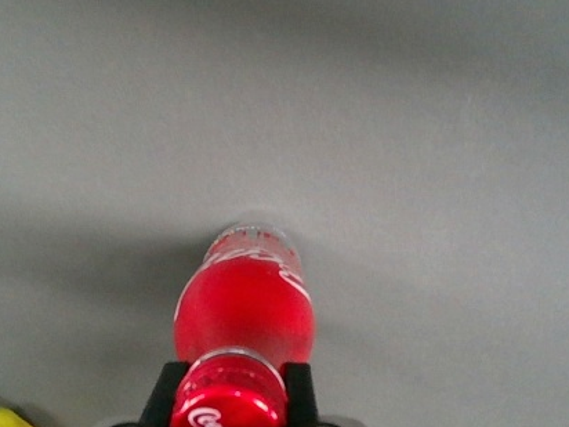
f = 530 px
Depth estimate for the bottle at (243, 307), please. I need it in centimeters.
16.1 cm
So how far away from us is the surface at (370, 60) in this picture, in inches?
12.0 in
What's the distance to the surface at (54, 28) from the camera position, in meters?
0.291 m
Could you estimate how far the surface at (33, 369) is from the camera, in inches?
12.0 in
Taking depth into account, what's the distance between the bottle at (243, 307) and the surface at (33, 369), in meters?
0.208 m
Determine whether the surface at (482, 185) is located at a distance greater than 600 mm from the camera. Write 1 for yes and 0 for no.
0
